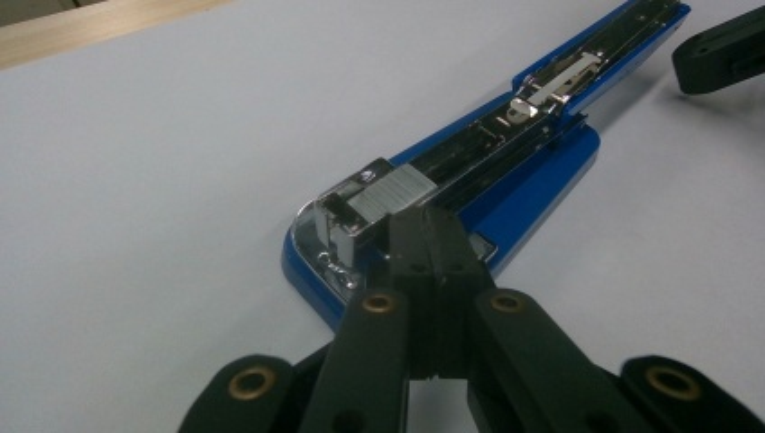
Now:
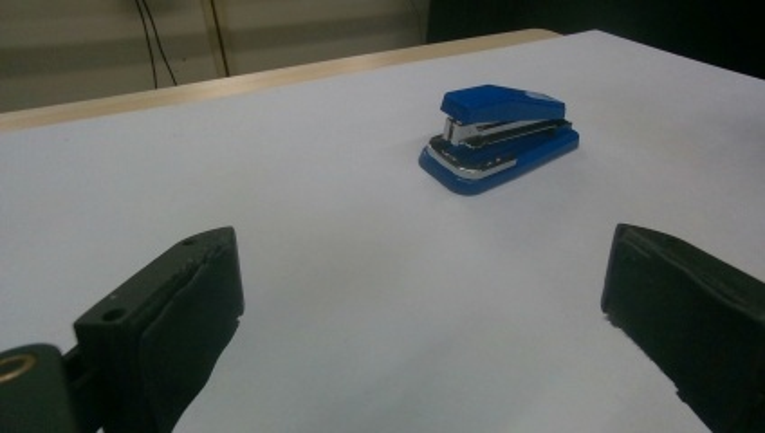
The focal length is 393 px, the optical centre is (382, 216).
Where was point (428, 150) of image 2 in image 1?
[295, 248]
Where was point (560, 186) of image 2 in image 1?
[586, 279]
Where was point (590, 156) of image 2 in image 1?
[621, 175]
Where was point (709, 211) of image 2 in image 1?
out of view
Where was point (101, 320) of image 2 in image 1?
on the gripper
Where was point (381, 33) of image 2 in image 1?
out of view
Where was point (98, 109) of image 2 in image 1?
out of view
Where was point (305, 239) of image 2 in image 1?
out of view
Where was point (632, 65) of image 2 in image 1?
out of view
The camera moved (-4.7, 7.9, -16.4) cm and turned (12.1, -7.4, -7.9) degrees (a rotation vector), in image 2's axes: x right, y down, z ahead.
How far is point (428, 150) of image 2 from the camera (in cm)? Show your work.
In image 1: (295, 248)
Lens distortion: small
Corrected for the turn = (295, 248) rotated by (-12.1, 7.4, 7.9) degrees = (335, 323)
Shift in y = 323 - 150 = 173 px
Pixels from centre = 323 - 216 = 107 px
Depth = (focal length * move down - pixels from centre * move ahead) / shift = (393 * 7.9 - 107 * (-16.4)) / 173 = (3104.7 - (-1754.8)) / 173 = 4859.5 / 173 = 28.1 cm
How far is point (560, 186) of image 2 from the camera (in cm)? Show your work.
In image 1: (586, 279)
Lens distortion: small
Corrected for the turn = (586, 279) rotated by (-12.1, 7.4, 7.9) degrees = (654, 414)
Shift in y = 414 - 186 = 228 px
Pixels from centre = 414 - 216 = 198 px
Depth = (focal length * move down - pixels from centre * move ahead) / shift = (393 * 7.9 - 198 * (-16.4)) / 228 = (3104.7 - (-3247.2)) / 228 = 6351.9 / 228 = 27.9 cm
